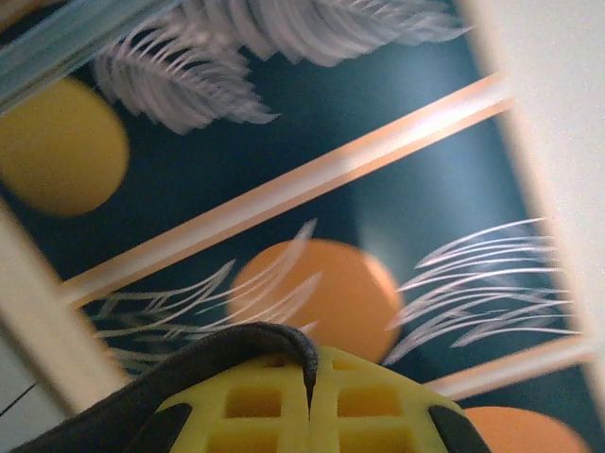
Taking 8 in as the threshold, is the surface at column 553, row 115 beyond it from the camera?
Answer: Yes
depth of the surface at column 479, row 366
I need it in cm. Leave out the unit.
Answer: 50.8
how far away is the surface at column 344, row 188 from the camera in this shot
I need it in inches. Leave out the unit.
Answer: 17.8
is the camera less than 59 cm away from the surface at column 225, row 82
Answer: Yes
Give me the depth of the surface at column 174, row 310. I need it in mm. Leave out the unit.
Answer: 522
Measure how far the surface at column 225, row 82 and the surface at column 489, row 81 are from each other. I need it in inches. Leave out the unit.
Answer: 11.5
